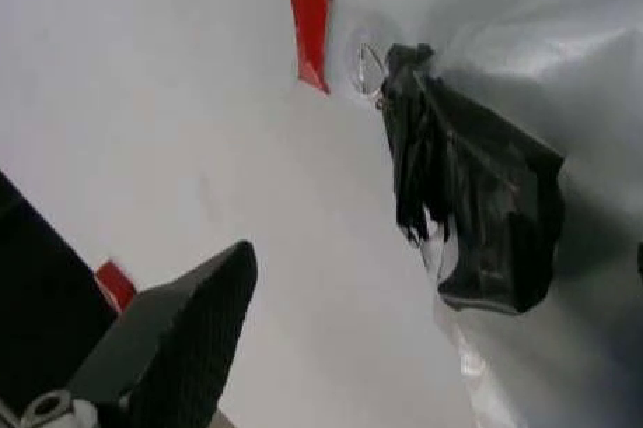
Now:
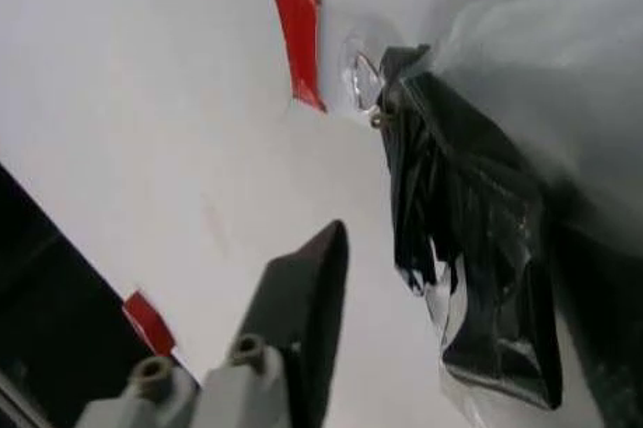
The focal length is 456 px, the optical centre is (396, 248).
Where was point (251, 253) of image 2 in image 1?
[242, 224]
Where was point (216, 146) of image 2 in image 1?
[215, 119]
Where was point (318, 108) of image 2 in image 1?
[322, 90]
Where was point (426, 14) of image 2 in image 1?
[427, 18]
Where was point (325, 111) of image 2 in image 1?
[329, 93]
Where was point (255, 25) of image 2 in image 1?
[266, 11]
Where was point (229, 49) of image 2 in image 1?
[237, 30]
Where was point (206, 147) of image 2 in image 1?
[204, 120]
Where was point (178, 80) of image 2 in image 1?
[180, 54]
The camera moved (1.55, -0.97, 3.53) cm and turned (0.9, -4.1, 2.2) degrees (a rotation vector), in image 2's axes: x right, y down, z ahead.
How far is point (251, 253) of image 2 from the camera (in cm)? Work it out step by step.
Match in image 1: (242, 224)
Lens distortion: small
Corrected for the turn = (242, 224) rotated by (-0.9, 4.1, -2.2) degrees = (277, 237)
Shift in x = 277 - 251 = 26 px
Pixels from centre = 277 - 396 = -119 px
Depth = (focal length * move right - pixels from centre * move ahead) / shift = (456 * 1.55 - (-119) * 3.53) / 26 = (706.8 - (-420.07)) / 26 = 1126.87 / 26 = 43.3 cm
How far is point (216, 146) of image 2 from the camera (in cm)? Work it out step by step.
Match in image 1: (215, 119)
Lens distortion: small, but non-square pixels can throw off triangulation
Depth ~ 37.8 cm
